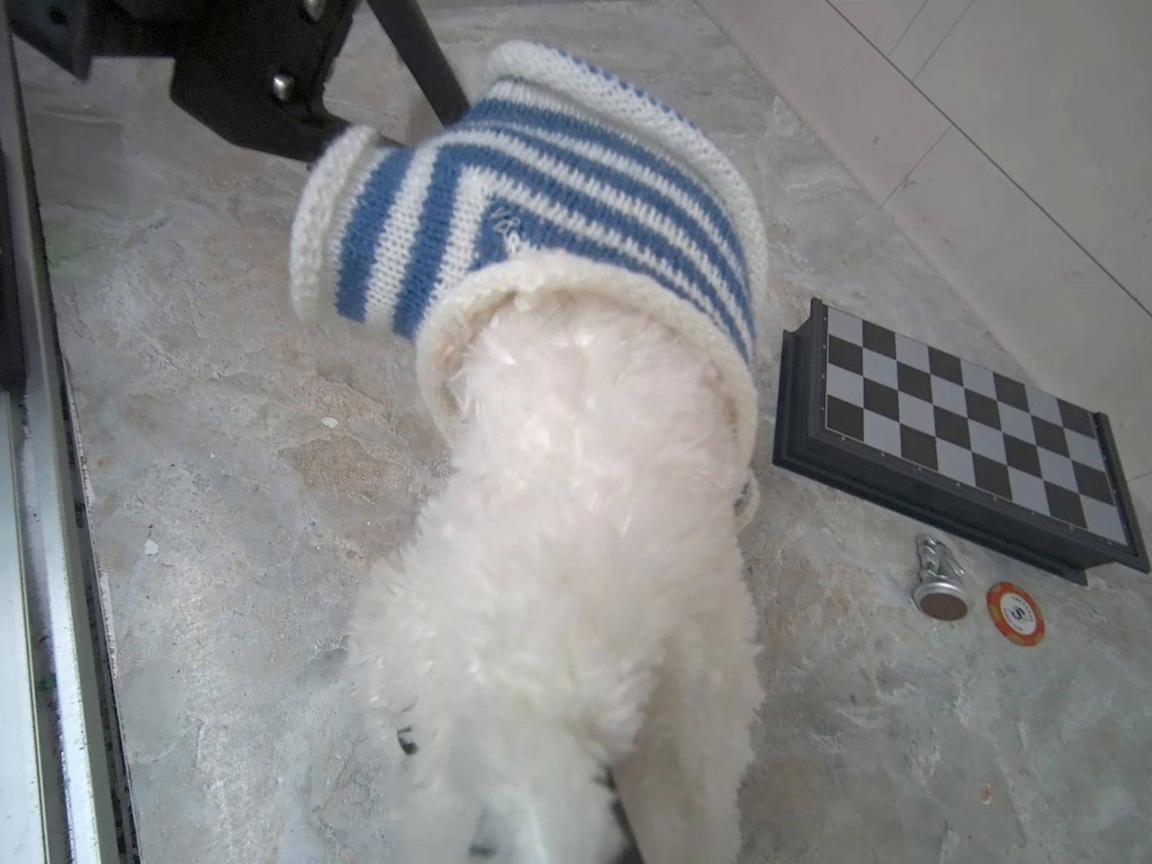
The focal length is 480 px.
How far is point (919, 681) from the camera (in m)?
0.309
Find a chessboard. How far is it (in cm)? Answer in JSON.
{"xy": [904, 424], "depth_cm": 34.3}
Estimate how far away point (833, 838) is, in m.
0.263
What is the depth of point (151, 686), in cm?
23.8
